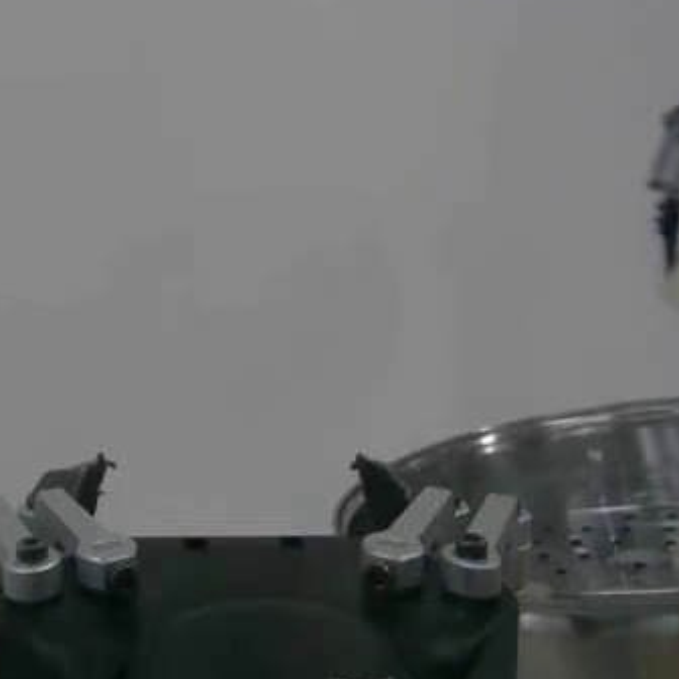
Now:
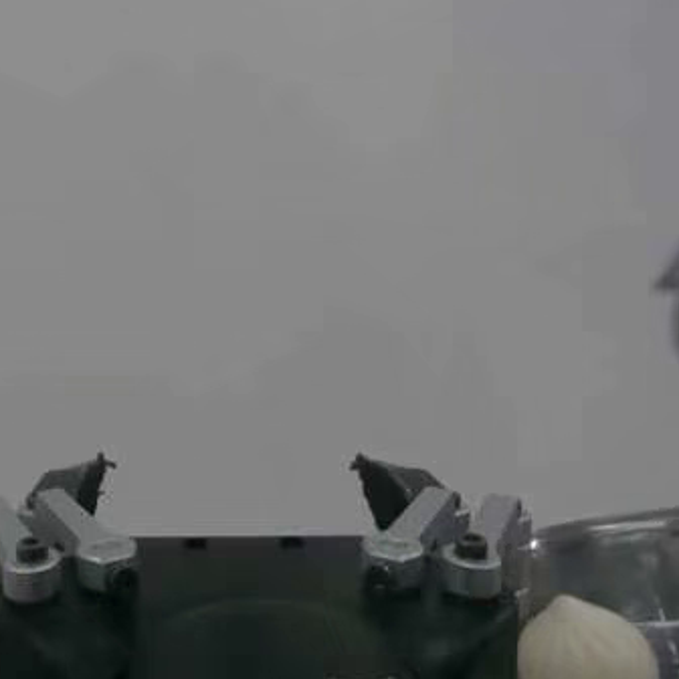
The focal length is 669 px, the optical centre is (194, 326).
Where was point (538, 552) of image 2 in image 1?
[493, 446]
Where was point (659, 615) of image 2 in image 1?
[600, 498]
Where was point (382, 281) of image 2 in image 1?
[354, 191]
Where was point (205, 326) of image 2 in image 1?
[177, 234]
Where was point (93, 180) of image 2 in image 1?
[63, 84]
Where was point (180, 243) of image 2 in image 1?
[152, 150]
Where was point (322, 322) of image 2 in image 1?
[293, 231]
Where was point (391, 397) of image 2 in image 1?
[359, 306]
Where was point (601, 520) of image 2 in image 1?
[553, 415]
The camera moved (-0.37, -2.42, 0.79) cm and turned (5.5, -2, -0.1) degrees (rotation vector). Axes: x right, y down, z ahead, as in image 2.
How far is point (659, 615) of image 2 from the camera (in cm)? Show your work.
Same point in image 1: (600, 498)
Lens distortion: too large to triangulate
Depth by eye ≈ 45.7 cm
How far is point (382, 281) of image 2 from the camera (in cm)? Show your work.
Same point in image 1: (354, 191)
Lens distortion: small
Corrected for the turn = (354, 191) rotated by (-5.5, 2, 0.1) degrees = (377, 256)
Shift in y = 256 - 281 = -25 px
Pixels from centre = 256 - 326 = -70 px
Depth = (focal length × move down - pixels from centre × move ahead) / shift = (669 × (-2.42) - (-70) × 0.79) / (-25) = (-1618.98 - (-55.3)) / (-25) = -1563.68 / (-25) = 62.5 cm
